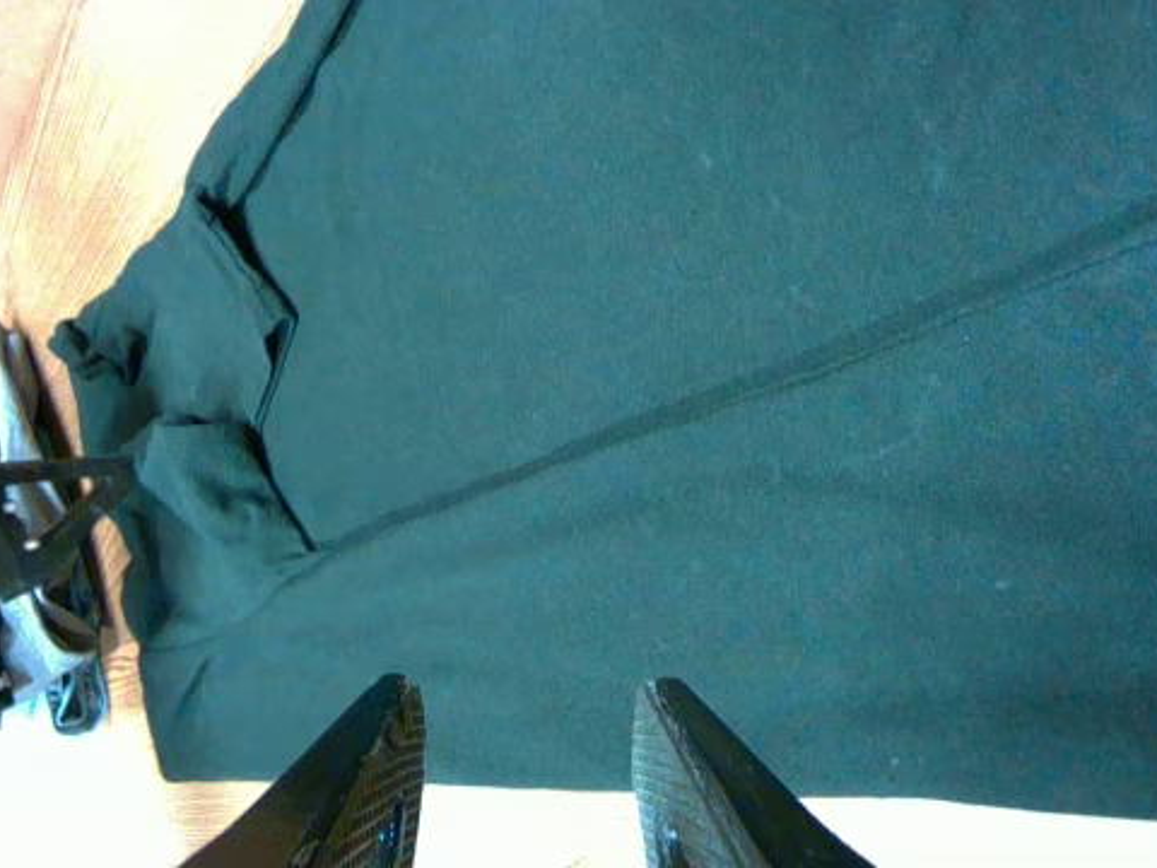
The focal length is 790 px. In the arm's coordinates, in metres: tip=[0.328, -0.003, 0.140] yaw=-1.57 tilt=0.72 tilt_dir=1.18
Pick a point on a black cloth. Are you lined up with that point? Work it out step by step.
Black cloth: at (695, 341)
Where the gripper would land, going straight down: (879, 488)
Offset right in the image ≈ -0.058 m
Offset up in the image ≈ 0.037 m
Image right, in the arm's axes = (cos(yaw), sin(yaw)) = (cos(-1.57), sin(-1.57)) = (0.001, -1.000)
Image up, in the arm's axes = (-sin(yaw), cos(yaw)) = (1.000, 0.001)
Move = offset right · image right + offset up · image up = -0.058 · (0.001, -1.000) + 0.037 · (1.000, 0.001) = (0.037, 0.058) m
New position = tip + move = (0.328, -0.003) + (0.037, 0.058) = (0.365, 0.055) m
Length of the move = √(0.037² + 0.058²) = 0.069 m
Lined up (within 0.02 m)? 0.069 ≥ 0.02, so no
